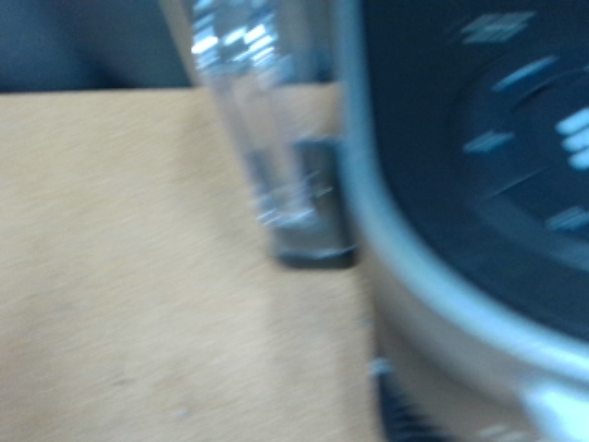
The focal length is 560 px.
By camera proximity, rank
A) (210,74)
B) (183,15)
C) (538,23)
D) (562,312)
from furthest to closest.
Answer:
1. (183,15)
2. (210,74)
3. (538,23)
4. (562,312)

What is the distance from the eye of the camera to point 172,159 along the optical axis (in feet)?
1.769

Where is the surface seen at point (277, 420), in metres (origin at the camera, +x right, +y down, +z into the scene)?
(-0.019, 0.143, 0.404)

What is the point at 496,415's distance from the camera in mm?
152

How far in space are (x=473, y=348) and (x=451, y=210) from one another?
1.25 inches

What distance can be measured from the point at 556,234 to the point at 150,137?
490 mm

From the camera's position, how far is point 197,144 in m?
0.546

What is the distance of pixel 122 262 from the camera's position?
1.594ft

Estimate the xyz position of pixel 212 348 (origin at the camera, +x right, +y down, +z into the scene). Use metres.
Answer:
(-0.070, 0.099, 0.436)

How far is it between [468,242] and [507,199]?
14mm

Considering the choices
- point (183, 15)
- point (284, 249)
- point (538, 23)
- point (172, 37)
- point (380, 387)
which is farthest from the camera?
point (172, 37)

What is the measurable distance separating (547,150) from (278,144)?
5.58 inches

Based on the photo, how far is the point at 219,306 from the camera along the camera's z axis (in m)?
0.454

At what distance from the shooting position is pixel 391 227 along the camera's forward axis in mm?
128

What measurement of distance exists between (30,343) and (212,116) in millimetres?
262

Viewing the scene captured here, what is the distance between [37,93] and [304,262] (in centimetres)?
36.6

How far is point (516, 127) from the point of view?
5.37 inches

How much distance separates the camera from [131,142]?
556mm

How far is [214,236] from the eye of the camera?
489 millimetres

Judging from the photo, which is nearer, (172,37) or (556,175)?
(556,175)

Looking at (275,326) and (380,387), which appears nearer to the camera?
(380,387)

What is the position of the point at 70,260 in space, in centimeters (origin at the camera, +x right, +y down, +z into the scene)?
(-20.2, 3.5, 49.2)

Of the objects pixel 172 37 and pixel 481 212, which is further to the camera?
pixel 172 37
